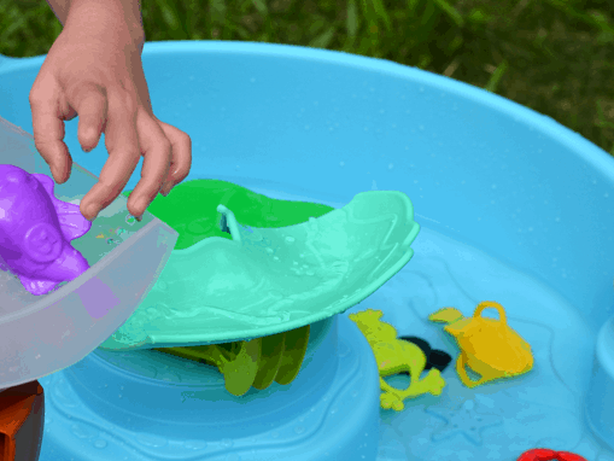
The picture puts the yellow stingray toy at pixel column 485, row 344 at a depth of 100.2 cm.
Between the purple fish toy at pixel column 27, row 227 and the mint green plastic shell scoop at pixel column 270, row 273, the nearer to the camera turns out to be the purple fish toy.
Relative to the camera, point column 311, row 64 sits at a depth of 113.7 cm.
In terms of distance to the camera, between point column 348, row 439 and point column 547, row 344 the larger belongs to point column 547, row 344.
The camera depth at point column 205, row 355 is 85.0 cm.
A string stretched from the mint green plastic shell scoop at pixel column 270, row 273 to the purple fish toy at pixel column 27, row 227 would measure 17.5 cm.
The estimated distance from point column 311, row 64 to the yellow stingray toy at pixel column 485, row 344 is 27.5 cm.
